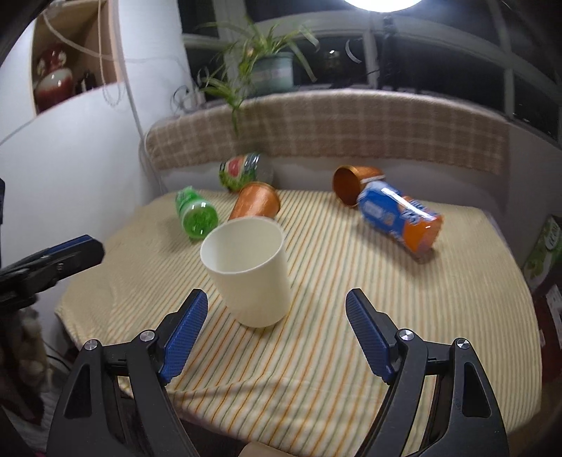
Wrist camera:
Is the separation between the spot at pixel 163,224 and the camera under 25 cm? No.
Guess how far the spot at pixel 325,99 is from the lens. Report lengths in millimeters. About 333 mm.
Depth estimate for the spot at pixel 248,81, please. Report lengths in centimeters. About 34.0 cm.
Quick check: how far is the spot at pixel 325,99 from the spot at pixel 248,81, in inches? About 6.0 in.
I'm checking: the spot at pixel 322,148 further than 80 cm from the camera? No.
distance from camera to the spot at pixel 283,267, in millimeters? About 186 mm.
